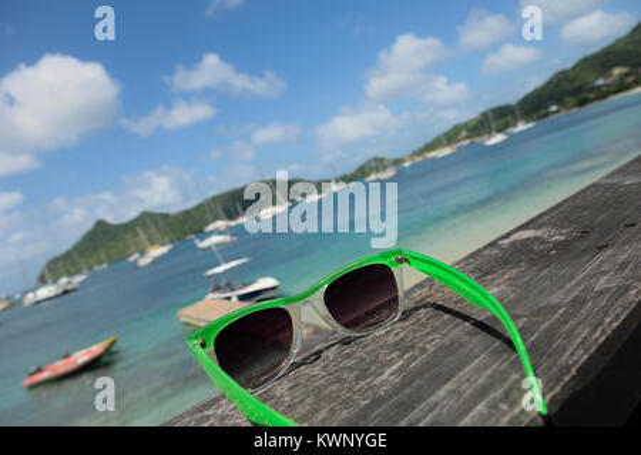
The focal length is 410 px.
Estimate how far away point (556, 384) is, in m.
0.160
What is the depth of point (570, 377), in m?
0.162
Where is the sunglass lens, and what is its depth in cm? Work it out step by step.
Position in the image: (255, 345)
Endpoints: (227, 372), (288, 314)
Span in the image = √((288 − 227)² + (372 − 314)²) = 84 px
Real span ≈ 4.9 cm
Depth = focal length × real span ÷ span in the image = 410 × 4.9 ÷ 84 = 23.9 cm
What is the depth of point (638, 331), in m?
0.180
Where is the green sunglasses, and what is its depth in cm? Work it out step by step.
Position in the image: (338, 310)
Endpoints: (195, 358), (489, 293)
Span in the image = √((489 − 195)² + (358 − 293)²) = 301 px
Real span ≈ 18.3 cm
Depth = focal length × real span ÷ span in the image = 410 × 18.3 ÷ 301 = 24.9 cm
